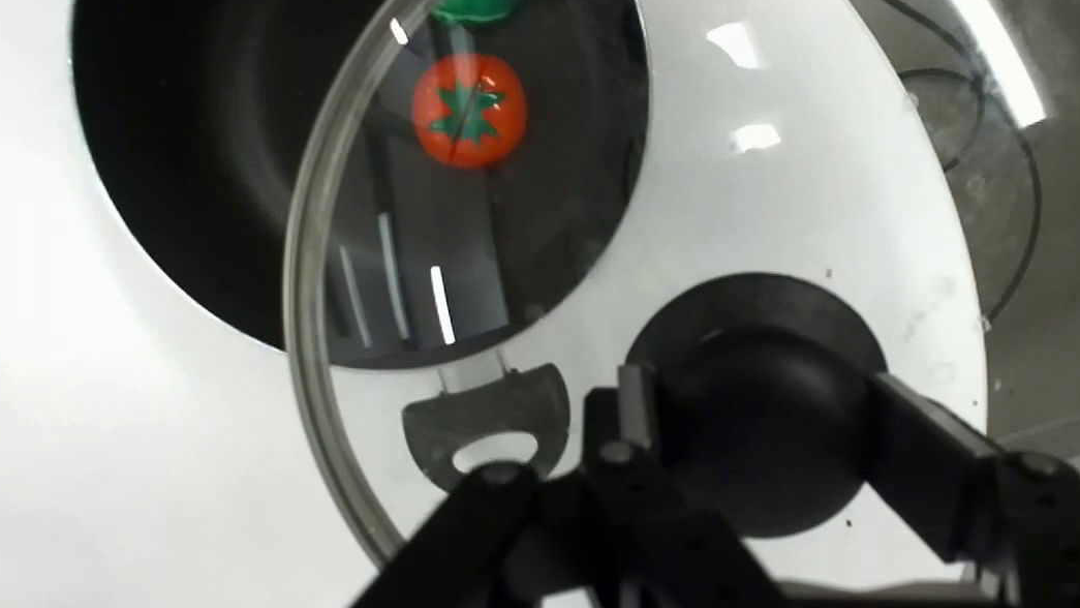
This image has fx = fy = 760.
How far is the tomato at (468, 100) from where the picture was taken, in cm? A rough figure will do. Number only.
38
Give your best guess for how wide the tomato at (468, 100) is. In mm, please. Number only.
58
